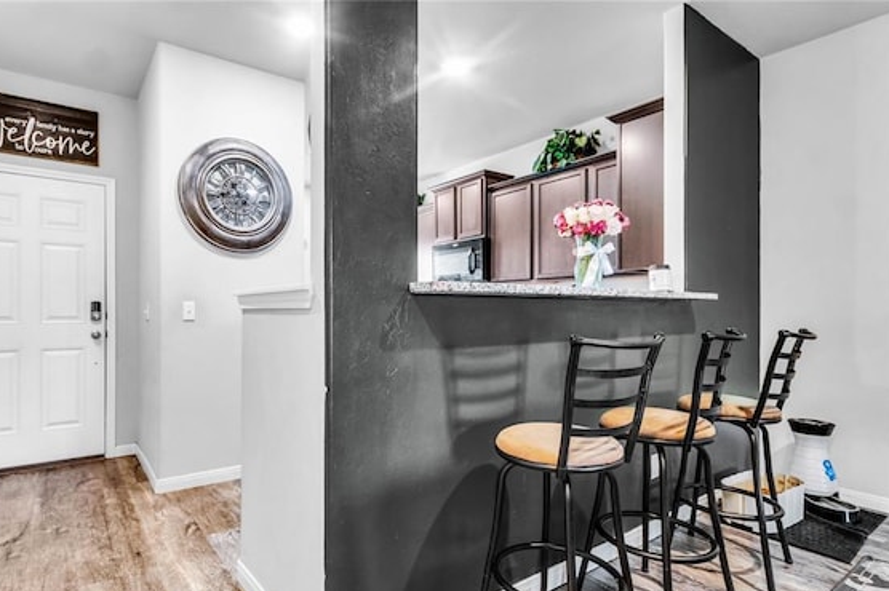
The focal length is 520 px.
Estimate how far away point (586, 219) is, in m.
2.336
